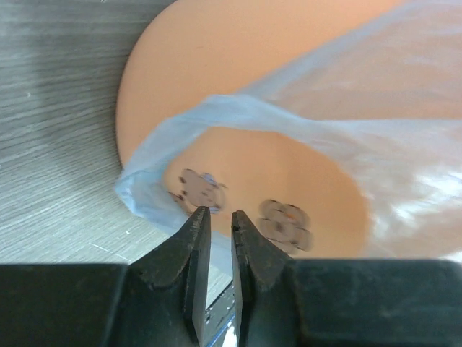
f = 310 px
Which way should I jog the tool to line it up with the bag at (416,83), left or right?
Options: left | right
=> right
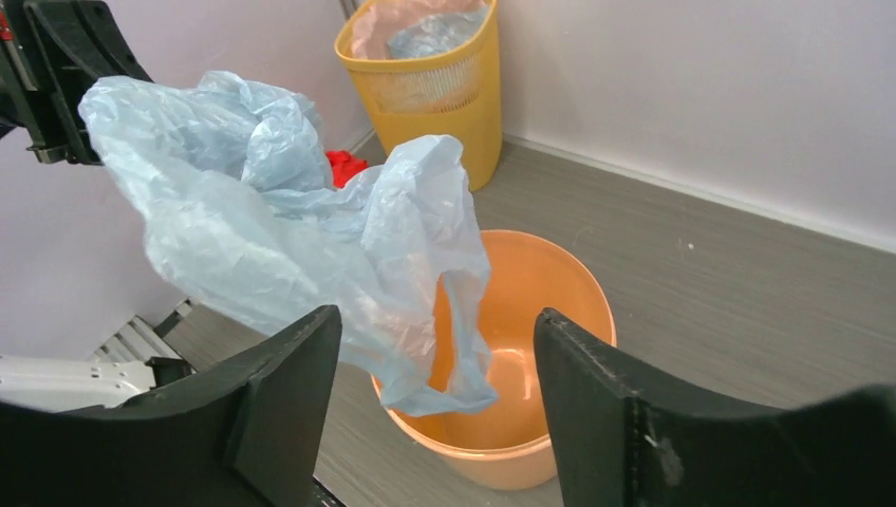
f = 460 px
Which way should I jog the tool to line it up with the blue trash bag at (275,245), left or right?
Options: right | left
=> left
